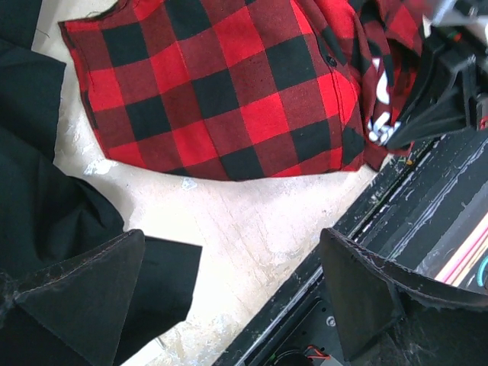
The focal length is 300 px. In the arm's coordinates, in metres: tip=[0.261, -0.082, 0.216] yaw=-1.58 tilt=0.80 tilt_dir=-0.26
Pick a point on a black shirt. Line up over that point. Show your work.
Black shirt: at (46, 221)
Spot straight below the gripper: (195, 195)
Error right in the picture ≈ -0.128 m
Error up in the picture ≈ -0.011 m
Picture right, in the arm's axes = (cos(yaw), sin(yaw)) = (cos(-1.58), sin(-1.58)) = (-0.009, -1.000)
Picture up, in the arm's axes = (-sin(yaw), cos(yaw)) = (1.000, -0.009)
Move = error right × picture right + error up × picture up = -0.128 × (-0.009, -1.000) + (-0.011) × (1.000, -0.009) = (-0.010, 0.128) m
Goal = tip + move = (0.261, -0.082) + (-0.010, 0.128) = (0.251, 0.046) m
Distance to move = √((-0.010)² + 0.128²) = 0.128 m
Already lined up (within 0.02 m)? 0.128 ≥ 0.02, so no
